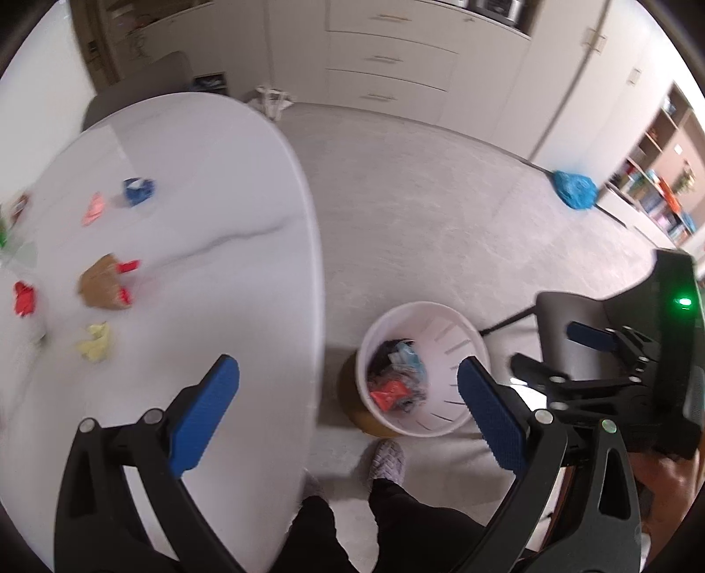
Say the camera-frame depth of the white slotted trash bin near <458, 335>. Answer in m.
Roughly 0.522 m from the viewpoint.
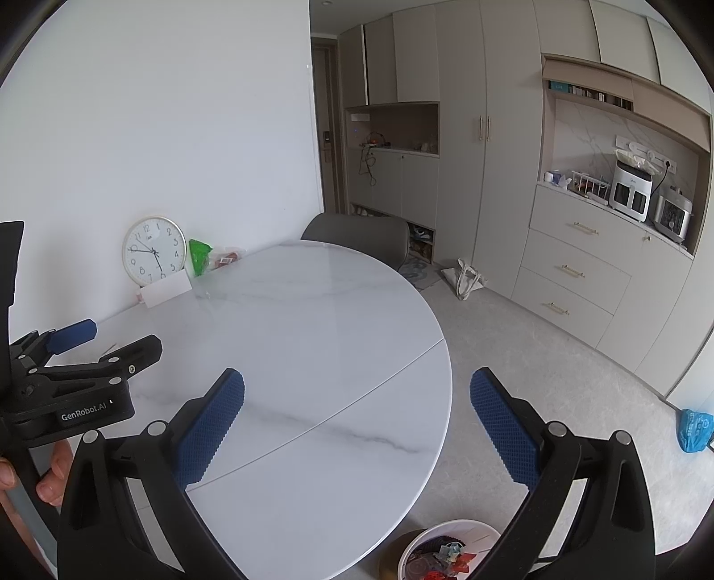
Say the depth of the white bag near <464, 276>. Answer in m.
Roughly 2.020 m from the viewpoint.
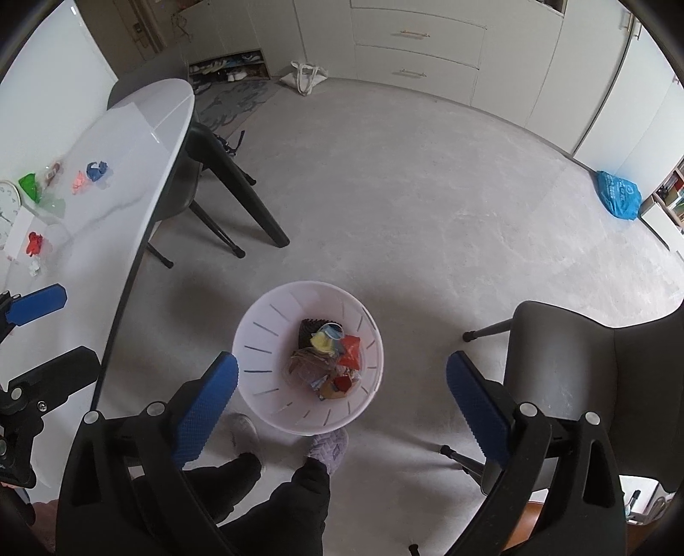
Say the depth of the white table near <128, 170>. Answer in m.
Roughly 0.308 m from the viewpoint.
